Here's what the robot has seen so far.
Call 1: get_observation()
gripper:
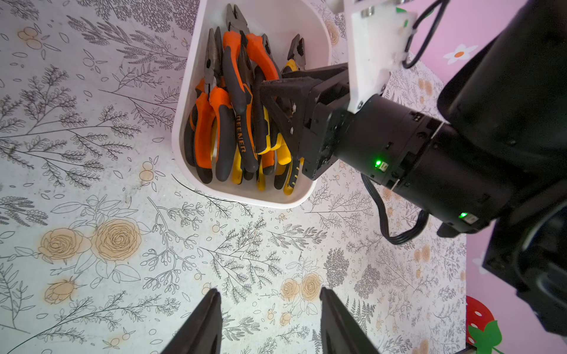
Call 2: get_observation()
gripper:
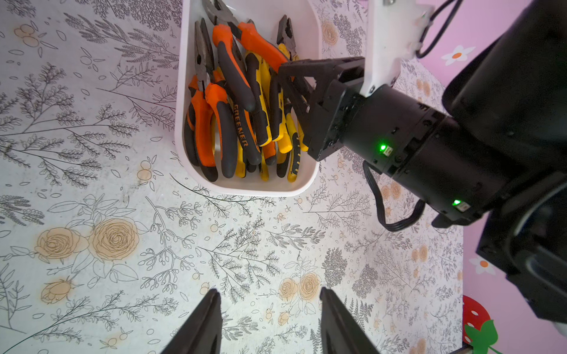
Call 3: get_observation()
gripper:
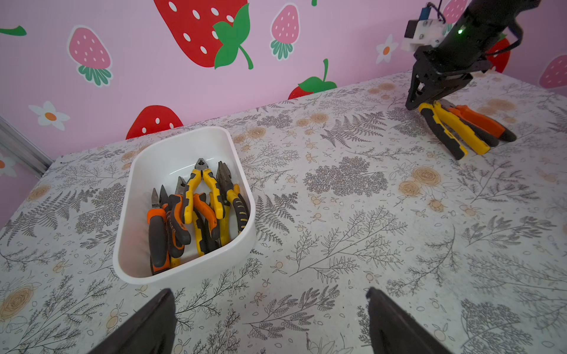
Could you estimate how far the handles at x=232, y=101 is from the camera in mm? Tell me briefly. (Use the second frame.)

214 mm, roughly.

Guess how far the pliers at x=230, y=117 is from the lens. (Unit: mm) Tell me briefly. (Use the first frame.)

193 mm or so.

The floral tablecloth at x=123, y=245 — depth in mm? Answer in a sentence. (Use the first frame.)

I'd estimate 202 mm.

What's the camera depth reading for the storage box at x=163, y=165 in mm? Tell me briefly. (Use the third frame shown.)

Estimated at 352 mm.

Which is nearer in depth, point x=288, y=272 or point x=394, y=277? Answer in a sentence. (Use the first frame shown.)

Point x=288, y=272 is the nearer one.

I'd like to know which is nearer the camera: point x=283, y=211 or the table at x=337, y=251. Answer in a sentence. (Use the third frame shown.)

The table at x=337, y=251 is in front.

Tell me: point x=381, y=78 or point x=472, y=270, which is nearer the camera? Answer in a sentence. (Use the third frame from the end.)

That would be point x=381, y=78.

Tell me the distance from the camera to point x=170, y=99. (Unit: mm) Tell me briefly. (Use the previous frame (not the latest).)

229 mm, roughly.

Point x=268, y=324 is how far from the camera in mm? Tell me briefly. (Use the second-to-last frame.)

272 mm, roughly.

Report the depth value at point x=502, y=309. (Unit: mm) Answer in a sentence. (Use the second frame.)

Its depth is about 529 mm.

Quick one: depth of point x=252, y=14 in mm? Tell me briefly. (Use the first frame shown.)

Close to 254 mm.

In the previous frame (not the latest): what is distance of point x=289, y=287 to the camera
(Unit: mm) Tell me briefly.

Close to 290 mm.

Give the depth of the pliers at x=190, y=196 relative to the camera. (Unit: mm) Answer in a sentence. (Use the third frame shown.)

It's about 265 mm away.

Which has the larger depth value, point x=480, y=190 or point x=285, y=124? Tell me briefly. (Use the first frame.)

Farther: point x=285, y=124

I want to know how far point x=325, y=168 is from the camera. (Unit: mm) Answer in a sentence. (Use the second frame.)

It's about 338 mm away.

